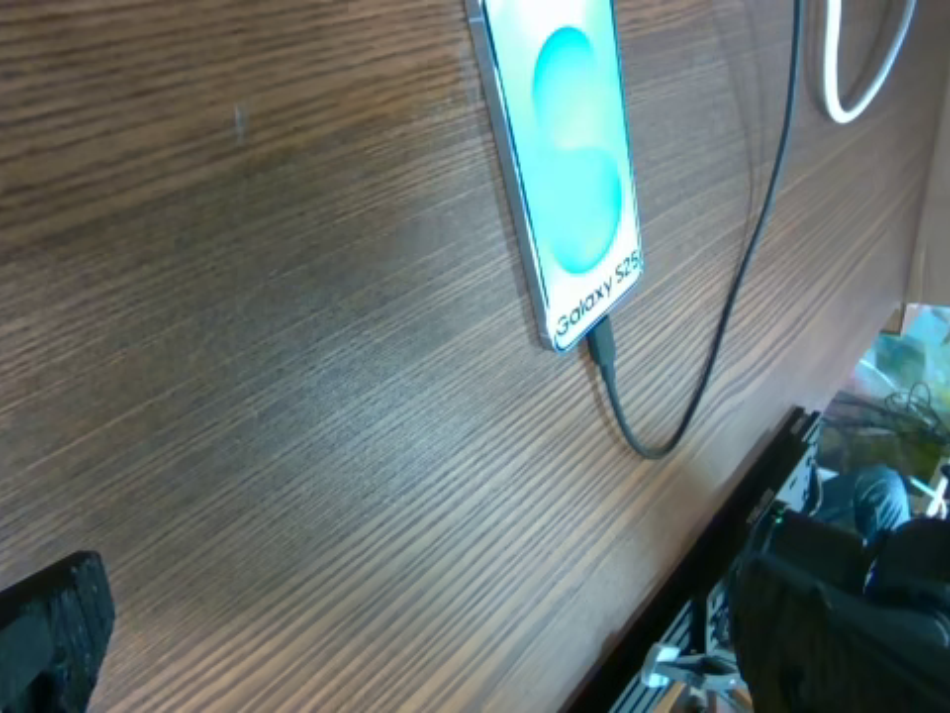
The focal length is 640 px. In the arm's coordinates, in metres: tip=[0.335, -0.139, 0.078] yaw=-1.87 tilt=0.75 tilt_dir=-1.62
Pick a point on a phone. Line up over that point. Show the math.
Phone: at (549, 50)
Where the gripper would land: (172, 410)
Offset right in the image ≈ 0.140 m
Offset up in the image ≈ 0.100 m
Image right, in the arm's axes = (cos(yaw), sin(yaw)) = (cos(-1.87), sin(-1.87)) = (-0.295, -0.956)
Image up, in the arm's axes = (-sin(yaw), cos(yaw)) = (0.956, -0.295)
Move = offset right × image right + offset up × image up = 0.140 × (-0.295, -0.956) + 0.100 × (0.956, -0.295) = (0.054, -0.163) m
New position = tip + move = (0.335, -0.139) + (0.054, -0.163) = (0.389, -0.302) m
Distance to move = √(0.054² + (-0.163)²) = 0.172 m
Lined up before moving (within 0.02 m)? 0.172 ≥ 0.02, so no
